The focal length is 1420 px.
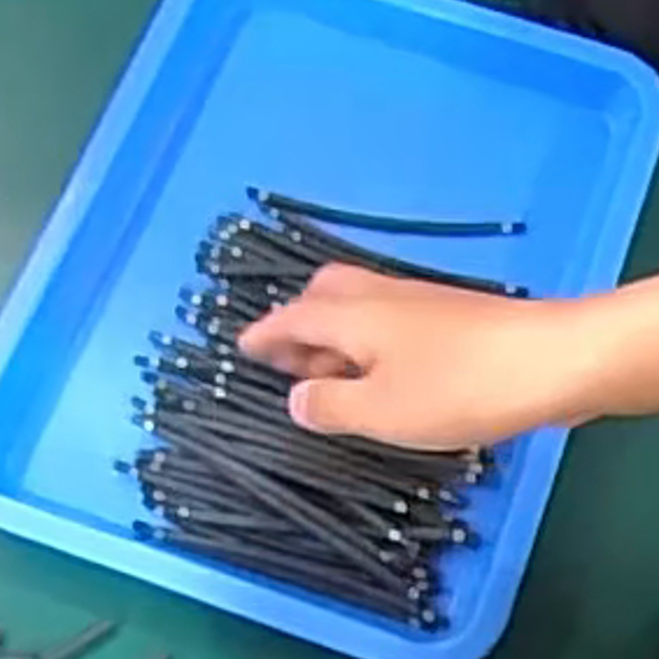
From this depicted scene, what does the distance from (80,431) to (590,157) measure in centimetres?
28.7

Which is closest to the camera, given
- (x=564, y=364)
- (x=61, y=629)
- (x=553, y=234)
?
(x=564, y=364)

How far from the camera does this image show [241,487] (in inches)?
25.50

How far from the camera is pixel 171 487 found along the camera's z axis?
65.4 cm

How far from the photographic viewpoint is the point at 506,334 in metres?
0.481

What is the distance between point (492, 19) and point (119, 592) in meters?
0.342

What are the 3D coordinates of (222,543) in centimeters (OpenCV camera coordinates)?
(-4.8, 9.6, 64.2)

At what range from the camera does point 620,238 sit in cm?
70.4

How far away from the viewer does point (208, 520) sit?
646 millimetres

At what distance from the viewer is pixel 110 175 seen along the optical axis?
0.732m

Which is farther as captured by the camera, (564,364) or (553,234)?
(553,234)

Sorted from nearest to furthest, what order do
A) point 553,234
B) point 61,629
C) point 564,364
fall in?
point 564,364
point 61,629
point 553,234

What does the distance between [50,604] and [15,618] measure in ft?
0.053

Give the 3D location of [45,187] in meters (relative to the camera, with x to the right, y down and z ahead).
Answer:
(-0.148, -0.074, 0.750)

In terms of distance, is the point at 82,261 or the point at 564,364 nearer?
the point at 564,364

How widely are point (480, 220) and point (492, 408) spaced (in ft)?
0.834

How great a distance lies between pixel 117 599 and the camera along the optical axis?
63.3cm

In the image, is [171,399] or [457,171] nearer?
[171,399]

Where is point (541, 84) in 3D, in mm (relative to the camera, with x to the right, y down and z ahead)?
(110, -127, 730)

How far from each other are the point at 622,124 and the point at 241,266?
20.7cm

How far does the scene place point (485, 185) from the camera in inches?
28.65

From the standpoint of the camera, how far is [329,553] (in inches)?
25.16

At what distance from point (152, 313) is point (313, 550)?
0.478ft
